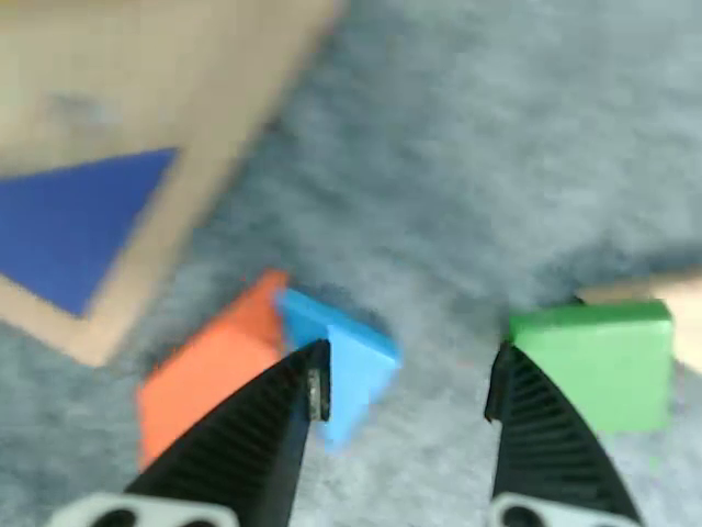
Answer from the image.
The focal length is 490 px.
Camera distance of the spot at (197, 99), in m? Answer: The spot at (197, 99) lies at roughly 0.109 m from the camera.
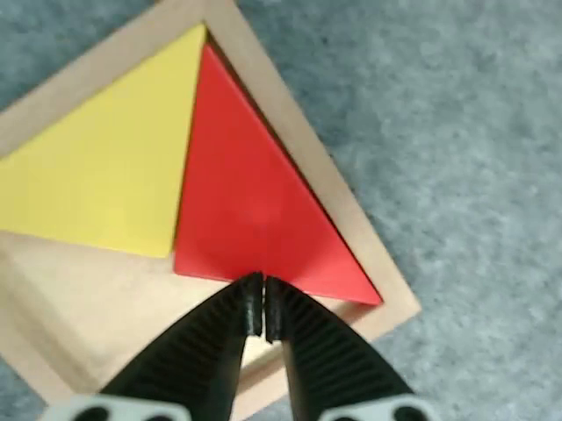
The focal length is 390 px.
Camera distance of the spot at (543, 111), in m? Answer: The spot at (543, 111) lies at roughly 0.133 m from the camera.
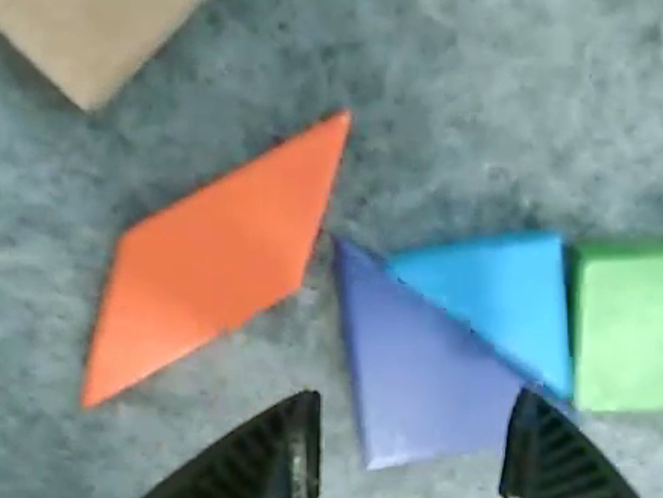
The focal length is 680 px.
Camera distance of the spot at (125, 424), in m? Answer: The spot at (125, 424) lies at roughly 0.142 m from the camera.
